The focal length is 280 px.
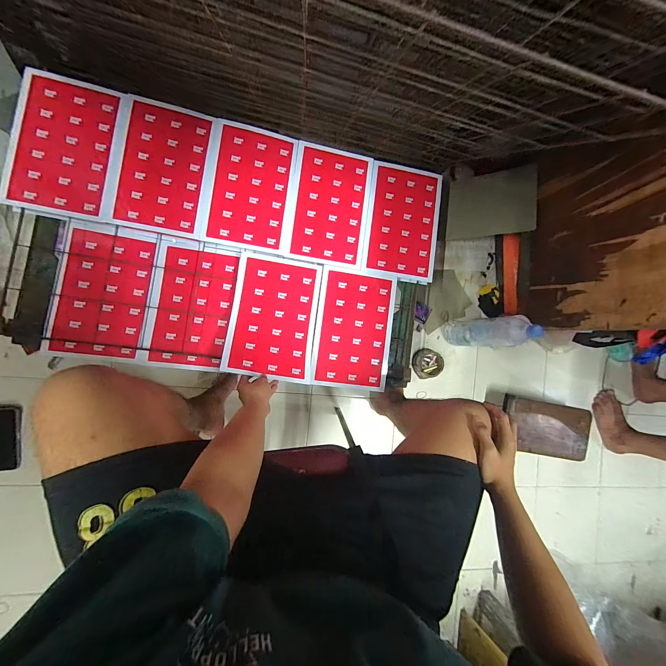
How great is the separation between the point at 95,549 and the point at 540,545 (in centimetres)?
51.9

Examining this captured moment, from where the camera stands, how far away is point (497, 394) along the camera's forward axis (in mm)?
1097

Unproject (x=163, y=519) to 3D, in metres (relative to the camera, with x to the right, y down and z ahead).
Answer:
(-0.144, 0.158, 0.241)

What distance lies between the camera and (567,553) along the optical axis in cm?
120.1

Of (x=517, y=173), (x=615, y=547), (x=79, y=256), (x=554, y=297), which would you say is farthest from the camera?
(x=615, y=547)

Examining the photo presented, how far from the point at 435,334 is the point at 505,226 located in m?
0.426

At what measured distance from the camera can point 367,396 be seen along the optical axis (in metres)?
0.976

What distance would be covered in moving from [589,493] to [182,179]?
1880 millimetres

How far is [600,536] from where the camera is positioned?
1242 millimetres

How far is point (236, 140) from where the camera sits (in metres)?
0.762

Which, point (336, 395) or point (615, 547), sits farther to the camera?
point (615, 547)

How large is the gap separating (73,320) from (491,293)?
128.2 centimetres

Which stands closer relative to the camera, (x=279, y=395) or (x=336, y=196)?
(x=336, y=196)

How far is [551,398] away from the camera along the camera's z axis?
1.138 m

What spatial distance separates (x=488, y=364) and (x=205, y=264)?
3.380ft

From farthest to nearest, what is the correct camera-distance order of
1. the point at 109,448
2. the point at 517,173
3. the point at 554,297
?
1. the point at 517,173
2. the point at 554,297
3. the point at 109,448

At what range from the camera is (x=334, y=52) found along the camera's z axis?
72.1cm

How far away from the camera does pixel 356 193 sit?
2.660ft

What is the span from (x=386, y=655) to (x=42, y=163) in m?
1.103

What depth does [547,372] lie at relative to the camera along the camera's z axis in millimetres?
1114

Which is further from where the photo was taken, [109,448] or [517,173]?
[517,173]

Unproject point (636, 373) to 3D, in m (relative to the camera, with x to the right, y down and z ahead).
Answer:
(1.300, 0.175, 1.216)

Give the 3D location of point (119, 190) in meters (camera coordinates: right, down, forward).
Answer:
(-0.534, -0.356, 0.713)
